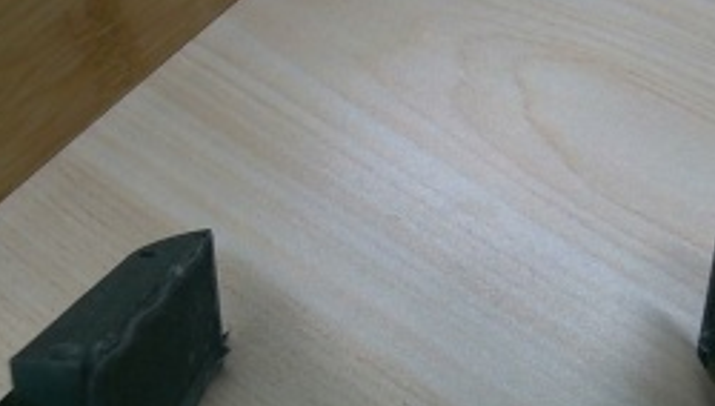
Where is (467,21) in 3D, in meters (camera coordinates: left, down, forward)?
(-0.025, -0.041, 0.139)

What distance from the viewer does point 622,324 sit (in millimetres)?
100

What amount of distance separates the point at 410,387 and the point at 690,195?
63 millimetres

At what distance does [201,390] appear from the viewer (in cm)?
9.2

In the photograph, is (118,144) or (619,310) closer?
(619,310)

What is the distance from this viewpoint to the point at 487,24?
13.8cm

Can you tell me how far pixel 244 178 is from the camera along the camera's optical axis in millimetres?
121

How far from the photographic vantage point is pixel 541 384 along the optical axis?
9.6 centimetres

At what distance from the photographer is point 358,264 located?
11.0cm

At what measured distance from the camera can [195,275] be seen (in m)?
0.08

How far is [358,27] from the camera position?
0.14 metres

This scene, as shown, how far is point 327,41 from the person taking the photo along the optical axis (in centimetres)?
13.9

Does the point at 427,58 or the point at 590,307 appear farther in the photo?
the point at 427,58

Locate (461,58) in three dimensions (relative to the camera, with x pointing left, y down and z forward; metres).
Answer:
(-0.023, -0.031, 0.134)

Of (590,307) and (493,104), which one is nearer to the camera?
(590,307)

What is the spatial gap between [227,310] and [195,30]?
2.64 inches

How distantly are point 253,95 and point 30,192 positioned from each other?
46 millimetres

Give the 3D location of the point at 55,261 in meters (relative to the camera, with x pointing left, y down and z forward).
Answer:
(0.054, 0.011, 0.115)

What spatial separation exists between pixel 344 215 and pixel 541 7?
0.07 metres

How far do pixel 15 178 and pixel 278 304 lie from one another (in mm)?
58
